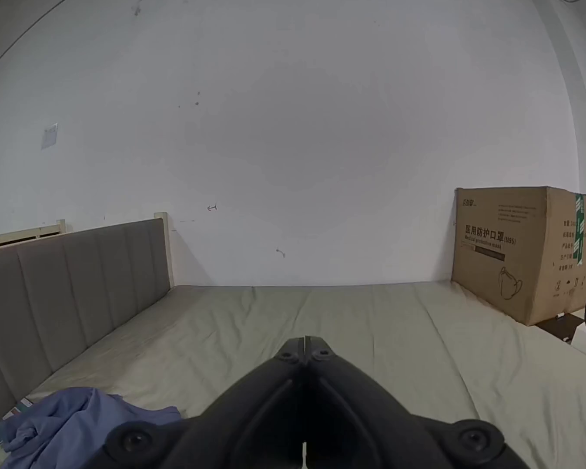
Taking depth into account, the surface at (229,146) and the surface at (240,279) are 65.7 cm apart.
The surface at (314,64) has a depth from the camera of 105.6 cm.
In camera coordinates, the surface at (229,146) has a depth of 113.2 cm.
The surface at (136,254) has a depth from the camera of 89.0 cm.
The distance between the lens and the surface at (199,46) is 105.7 cm.
